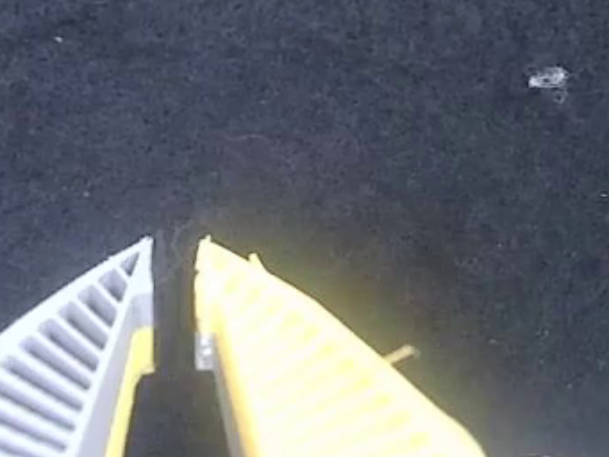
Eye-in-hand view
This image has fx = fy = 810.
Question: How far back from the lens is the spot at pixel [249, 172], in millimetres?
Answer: The camera is separated from the spot at pixel [249, 172] by 161 millimetres.

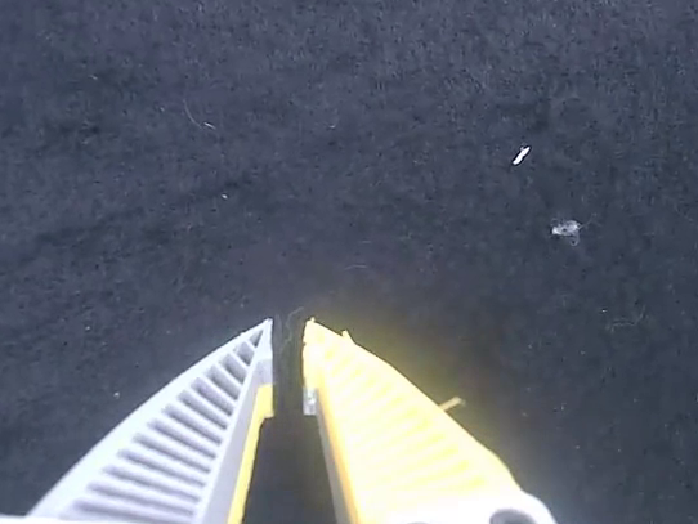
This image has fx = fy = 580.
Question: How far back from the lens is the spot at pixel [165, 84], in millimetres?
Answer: The camera is separated from the spot at pixel [165, 84] by 149 millimetres.

